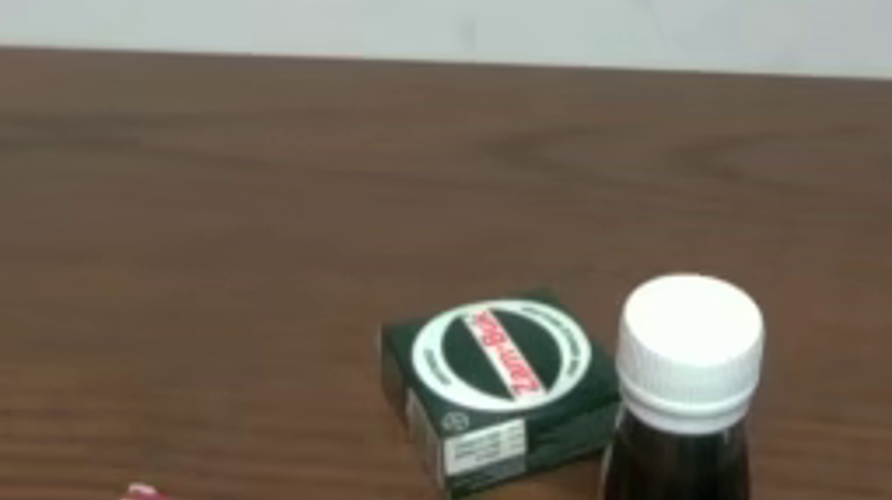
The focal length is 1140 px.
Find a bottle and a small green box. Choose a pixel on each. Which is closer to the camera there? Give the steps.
Bottle: at (694, 333), depth ≈ 22.9 cm
Small green box: at (498, 372), depth ≈ 35.0 cm
Depths: 22.9 < 35.0
Closer to the camera: bottle
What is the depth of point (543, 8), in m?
0.604
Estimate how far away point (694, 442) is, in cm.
23.3
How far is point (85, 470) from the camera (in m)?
0.345
